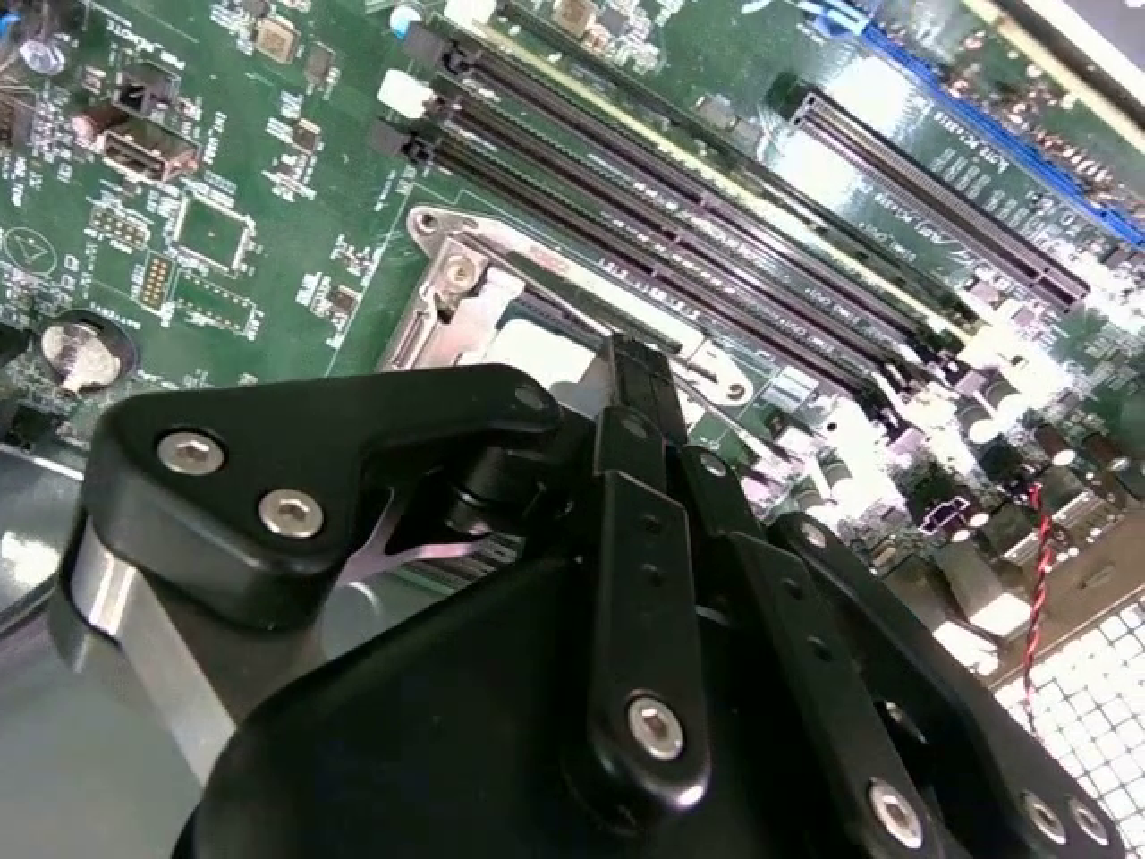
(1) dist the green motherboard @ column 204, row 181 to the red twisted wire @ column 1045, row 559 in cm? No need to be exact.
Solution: 23 centimetres
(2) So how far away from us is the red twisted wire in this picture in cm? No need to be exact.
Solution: 19 centimetres
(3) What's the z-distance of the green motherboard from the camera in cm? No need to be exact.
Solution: 17 centimetres
